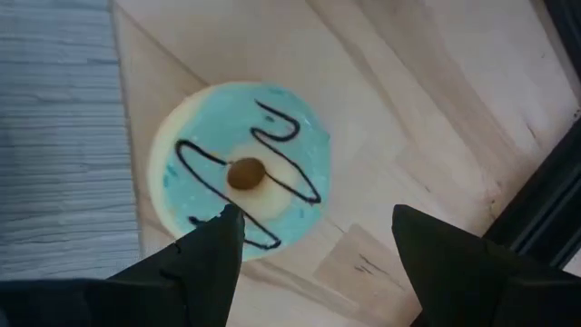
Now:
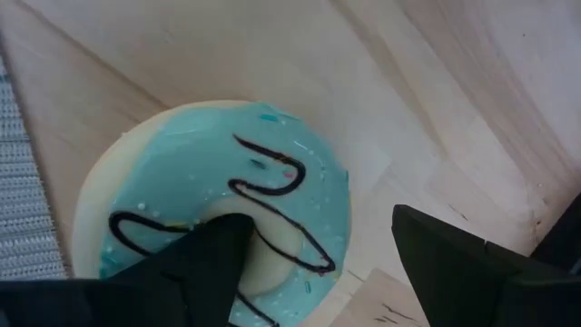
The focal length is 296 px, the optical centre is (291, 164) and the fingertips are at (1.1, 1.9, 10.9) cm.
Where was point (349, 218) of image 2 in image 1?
[329, 164]
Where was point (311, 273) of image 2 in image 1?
[304, 203]
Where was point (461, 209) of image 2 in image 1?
[424, 182]
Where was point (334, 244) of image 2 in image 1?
[320, 182]
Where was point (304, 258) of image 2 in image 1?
[299, 190]
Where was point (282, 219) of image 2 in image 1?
[284, 159]
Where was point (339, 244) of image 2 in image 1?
[323, 182]
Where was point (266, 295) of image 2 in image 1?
[272, 219]
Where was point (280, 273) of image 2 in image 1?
[282, 202]
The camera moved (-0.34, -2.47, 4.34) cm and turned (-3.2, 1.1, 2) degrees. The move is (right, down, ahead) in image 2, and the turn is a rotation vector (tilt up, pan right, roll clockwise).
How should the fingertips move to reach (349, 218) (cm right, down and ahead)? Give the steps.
Same point in image 1: (329, 164)
Lens distortion: small
Without the rotation = (329, 164) rotated by (3.2, -1.1, -2) degrees = (323, 146)
Shift in y = 146 - 218 = -72 px
Pixels from centre = 146 - 164 = -18 px
Depth = (focal length * move down - pixels from centre * move ahead) / shift = (296 * (-2.47) - (-18) * 4.34) / (-72) = (-731.12 - (-78.12)) / (-72) = -653 / (-72) = 9.1 cm
Right of the camera = (x - centre x) * depth / focal length = (349 - 291) * 9.1 / 296 = 1.8 cm
Down from the camera = (y - centre y) * depth / focal length = (218 - 164) * 9.1 / 296 = 1.7 cm
From the fingertips = (right, down, depth) - fingertips = (1.8, 1.7, 9.1) - (1.1, 1.9, 10.9) = (0.7, -0.2, -1.8) cm
Between the fingers? yes
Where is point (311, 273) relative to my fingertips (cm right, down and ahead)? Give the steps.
Same point in image 1: (304, 203)
Lens distortion: small
Without the rotation = (304, 203) rotated by (3.2, -1.1, -2) degrees = (299, 186)
Shift in y = 186 - 273 = -87 px
Pixels from centre = 186 - 164 = 22 px
Depth = (focal length * move down - pixels from centre * move ahead) / shift = (296 * (-2.47) - 22 * 4.34) / (-87) = (-731.12 - 95.48) / (-87) = -826.6 / (-87) = 9.5 cm
Right of the camera = (x - centre x) * depth / focal length = (311 - 291) * 9.5 / 296 = 0.6 cm
Down from the camera = (y - centre y) * depth / focal length = (273 - 164) * 9.5 / 296 = 3.5 cm
From the fingertips = (right, down, depth) - fingertips = (0.6, 3.5, 9.5) - (1.1, 1.9, 10.9) = (-0.5, 1.6, -1.4) cm
Between the fingers? maybe
